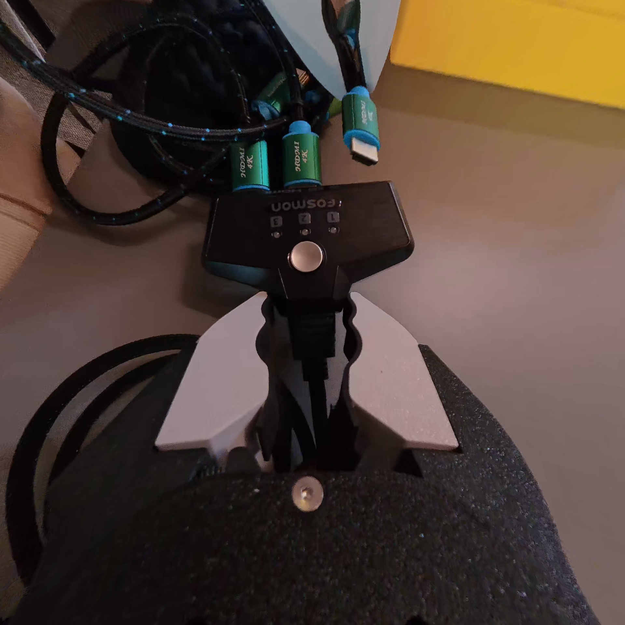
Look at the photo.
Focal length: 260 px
What's the camera's distance to the surface at 534,418 in mm? Just the number.
=> 161
I want the depth gap: how far behind the surface at 226,440 is the surface at 592,463 in mm? Just the number.
=> 94
depth of the surface at 298,407
I need it in mm. Just the number.
=> 141
I'd like the distance from the camera to the surface at 177,453. I need it in mm. Just the number.
=> 60
Say the depth of the surface at 491,48. I need it in mm. Just the number.
=> 188
